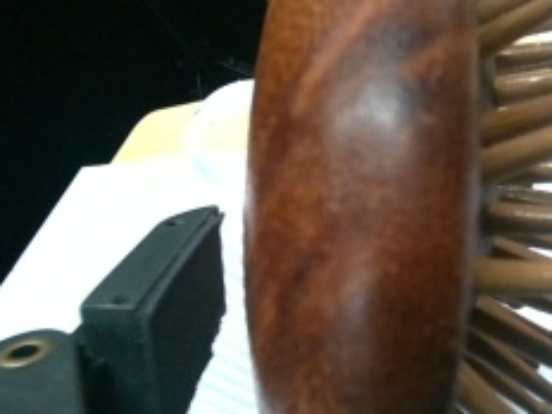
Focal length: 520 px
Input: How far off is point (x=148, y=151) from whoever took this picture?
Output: 0.56 m
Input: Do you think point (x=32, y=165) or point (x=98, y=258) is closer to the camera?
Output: point (x=98, y=258)
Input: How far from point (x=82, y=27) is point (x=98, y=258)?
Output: 1.01 m
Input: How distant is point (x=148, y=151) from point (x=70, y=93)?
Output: 0.83 m
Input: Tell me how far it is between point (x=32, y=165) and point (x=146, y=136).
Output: 0.77 m
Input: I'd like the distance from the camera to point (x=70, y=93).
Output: 1.29 m
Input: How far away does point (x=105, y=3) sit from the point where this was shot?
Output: 1.33 m
